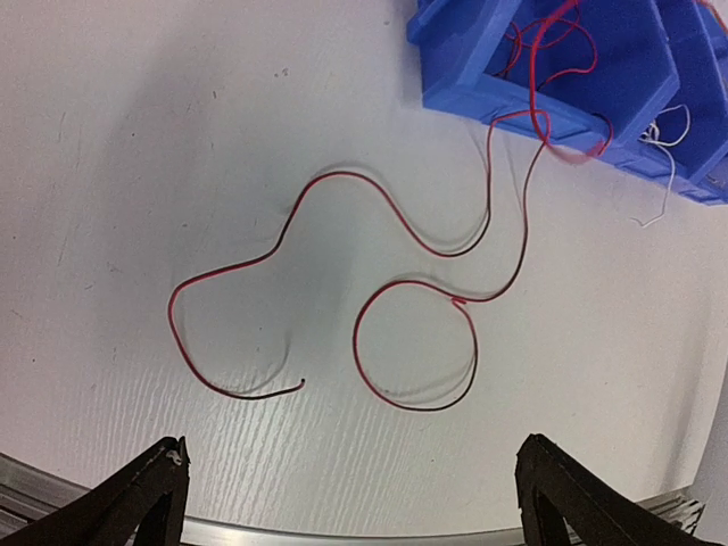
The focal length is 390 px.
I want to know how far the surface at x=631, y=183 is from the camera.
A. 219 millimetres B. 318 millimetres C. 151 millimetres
B. 318 millimetres
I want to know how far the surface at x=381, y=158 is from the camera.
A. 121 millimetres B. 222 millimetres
B. 222 millimetres
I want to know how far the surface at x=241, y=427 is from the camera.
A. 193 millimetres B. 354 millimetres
A. 193 millimetres
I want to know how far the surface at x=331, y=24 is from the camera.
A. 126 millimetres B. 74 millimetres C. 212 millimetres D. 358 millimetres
C. 212 millimetres
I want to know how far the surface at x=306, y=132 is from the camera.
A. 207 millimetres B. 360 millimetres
A. 207 millimetres
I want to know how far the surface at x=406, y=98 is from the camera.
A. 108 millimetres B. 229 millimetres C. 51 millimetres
B. 229 millimetres
